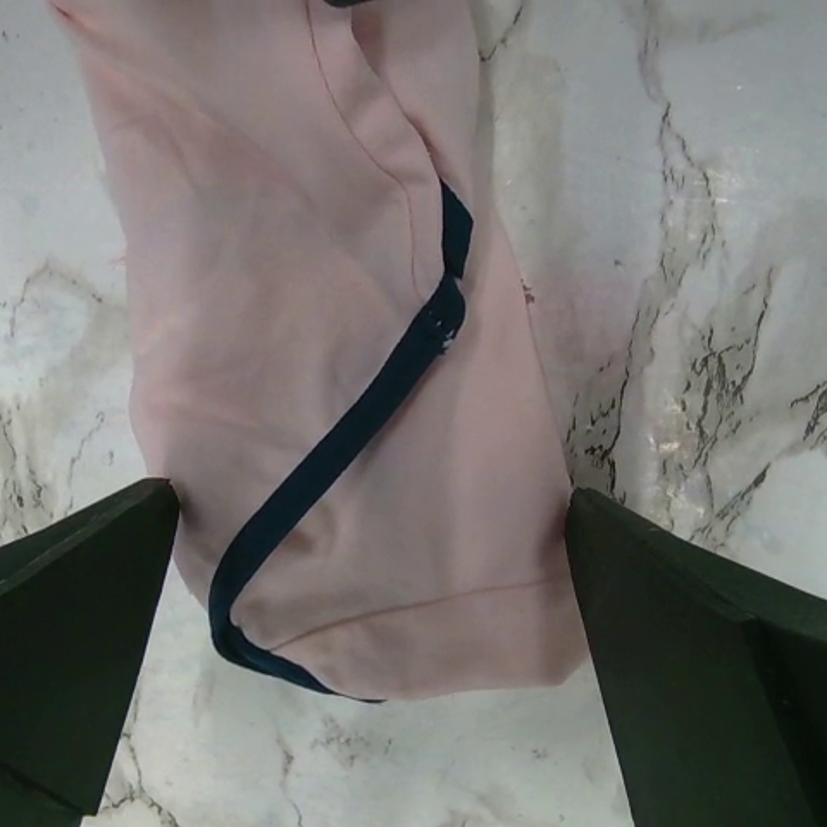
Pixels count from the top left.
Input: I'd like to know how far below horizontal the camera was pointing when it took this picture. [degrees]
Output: Roughly 77 degrees.
